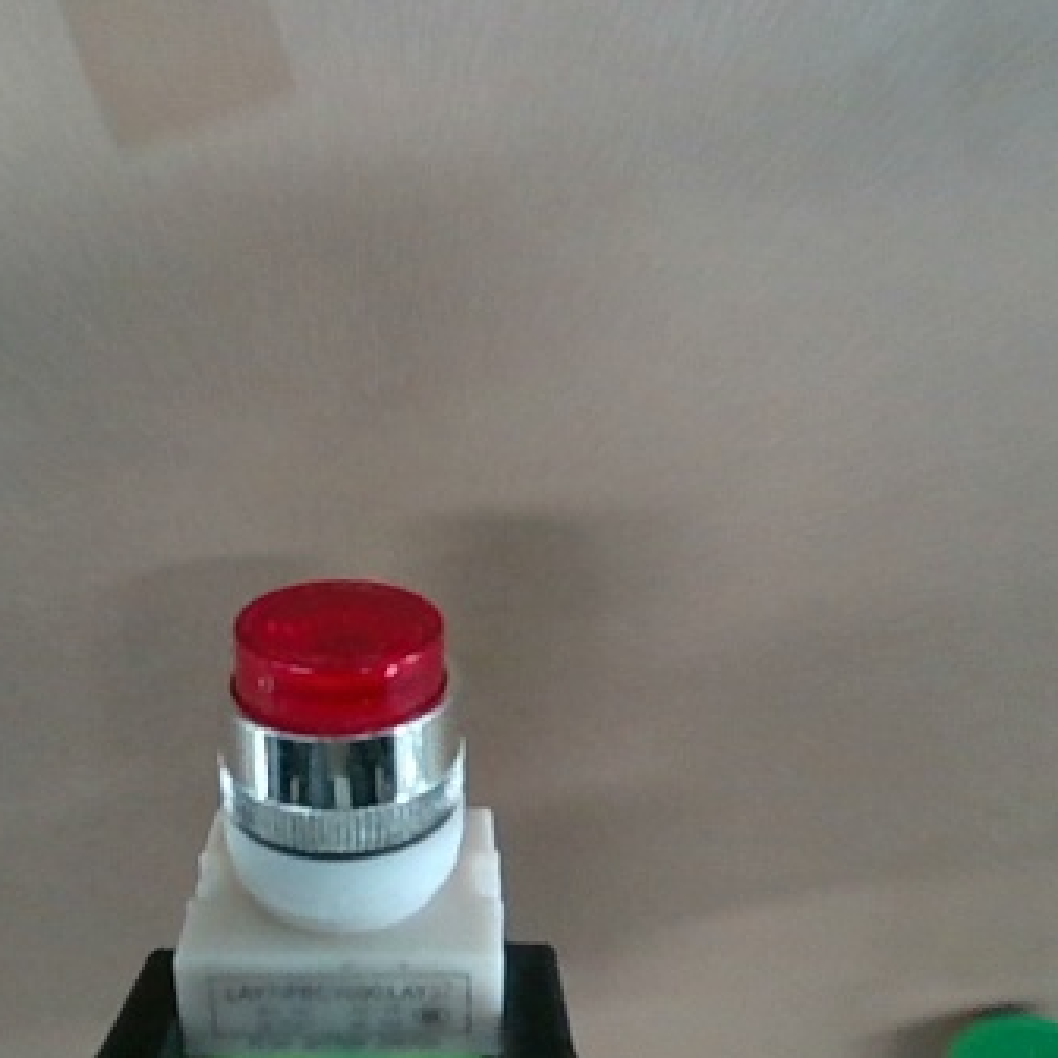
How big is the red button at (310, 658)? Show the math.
Physical size: about 2.2 cm
Edges: (237, 658), (442, 658)
Size in the image = 442 - 237 = 205 px
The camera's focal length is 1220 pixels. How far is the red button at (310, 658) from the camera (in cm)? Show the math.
Distance = focal length * physical size / size in the image = 1220 * 2.2 / 205 = 13.1 cm
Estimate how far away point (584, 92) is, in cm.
14.2
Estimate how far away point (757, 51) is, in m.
0.14
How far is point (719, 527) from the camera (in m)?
0.16
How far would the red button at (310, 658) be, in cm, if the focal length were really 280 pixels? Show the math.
Distance = focal length * physical size / size in the image = 280 * 2.2 / 205 = 3.0 cm
